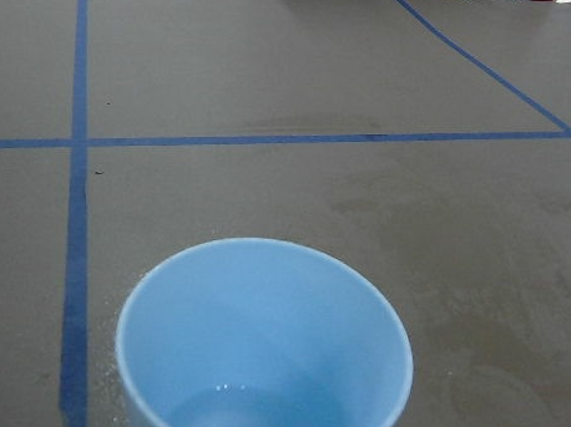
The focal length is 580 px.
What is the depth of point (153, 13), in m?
0.61
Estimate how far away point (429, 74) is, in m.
0.56
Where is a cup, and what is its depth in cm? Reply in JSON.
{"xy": [266, 316], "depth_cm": 19.8}
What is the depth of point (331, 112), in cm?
46.2
